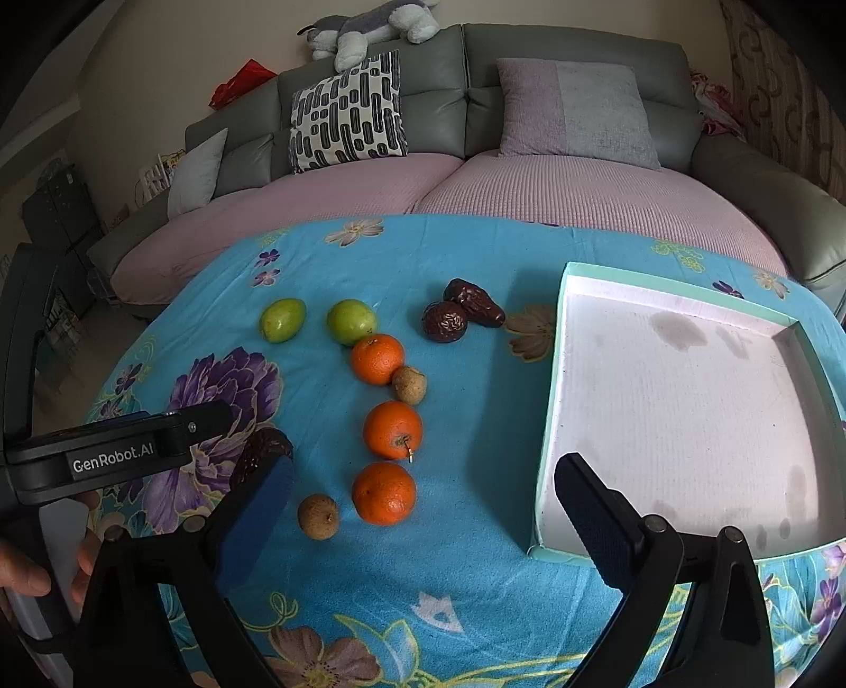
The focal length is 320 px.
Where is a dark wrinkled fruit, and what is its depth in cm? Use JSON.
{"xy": [480, 309], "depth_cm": 25.3}
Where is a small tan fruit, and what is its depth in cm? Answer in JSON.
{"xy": [318, 517], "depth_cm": 15.6}
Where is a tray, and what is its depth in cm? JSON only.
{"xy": [694, 397], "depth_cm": 17.3}
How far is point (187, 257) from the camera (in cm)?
71.2
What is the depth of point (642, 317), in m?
0.233
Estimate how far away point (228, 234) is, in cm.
65.1
